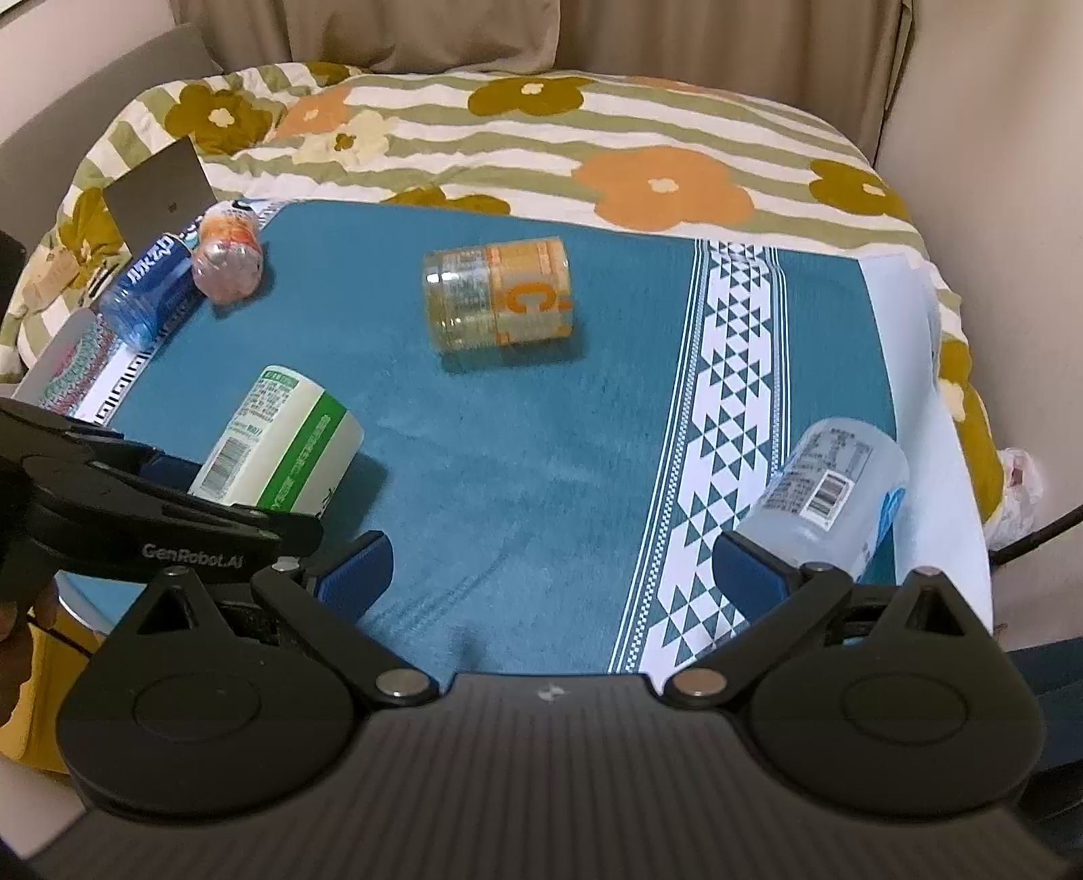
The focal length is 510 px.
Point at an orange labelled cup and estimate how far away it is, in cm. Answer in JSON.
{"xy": [501, 302], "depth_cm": 25.7}
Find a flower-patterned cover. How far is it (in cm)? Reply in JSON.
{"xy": [610, 156], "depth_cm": 77.7}
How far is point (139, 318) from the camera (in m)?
0.29
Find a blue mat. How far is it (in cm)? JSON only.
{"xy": [515, 501], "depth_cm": 24.3}
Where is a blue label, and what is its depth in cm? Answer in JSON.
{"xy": [891, 510], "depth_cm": 17.7}
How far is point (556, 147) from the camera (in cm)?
80.0
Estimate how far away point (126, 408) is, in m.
0.28
